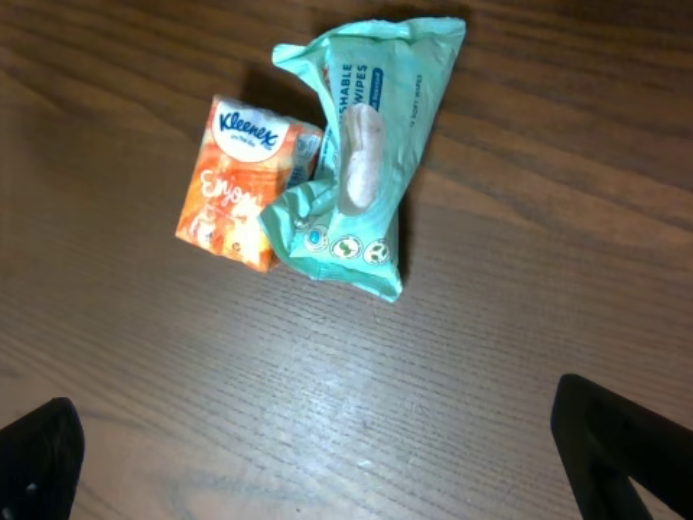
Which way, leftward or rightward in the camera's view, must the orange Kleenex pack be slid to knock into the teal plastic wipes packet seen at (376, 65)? Rightward
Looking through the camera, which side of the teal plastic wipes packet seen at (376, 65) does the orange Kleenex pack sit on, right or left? Left
